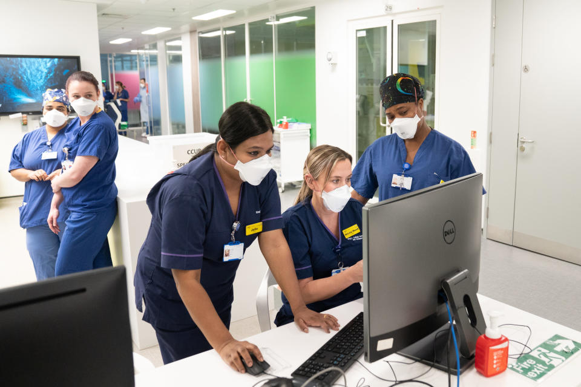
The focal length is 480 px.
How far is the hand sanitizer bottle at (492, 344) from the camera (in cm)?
129.9
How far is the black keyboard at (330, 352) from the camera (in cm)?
139.3
